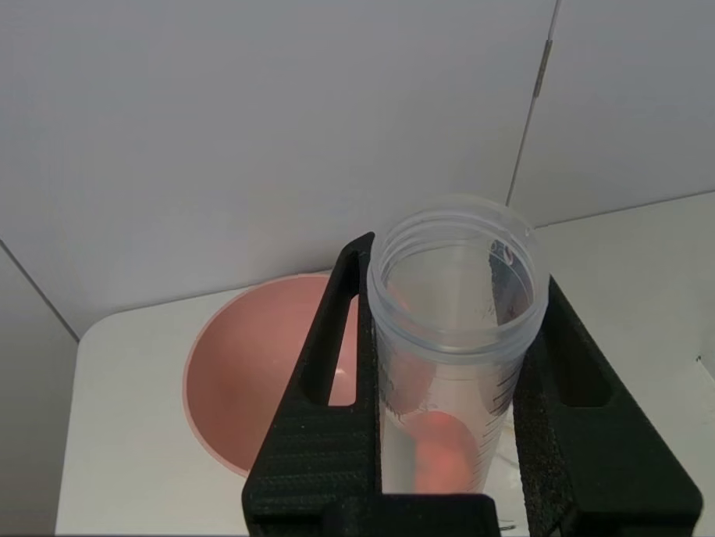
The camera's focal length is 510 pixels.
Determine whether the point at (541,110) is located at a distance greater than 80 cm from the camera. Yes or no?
No
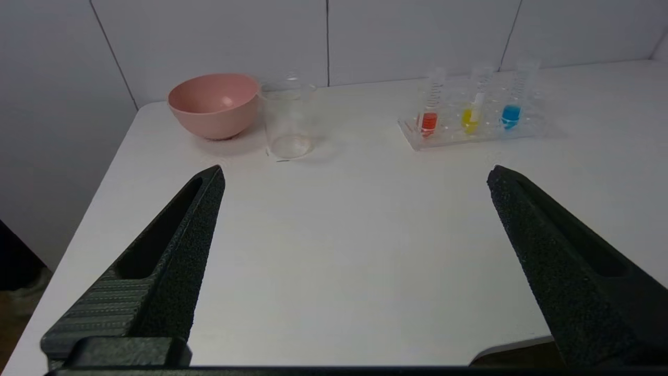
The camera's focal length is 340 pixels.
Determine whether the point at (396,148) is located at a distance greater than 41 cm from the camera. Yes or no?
Yes
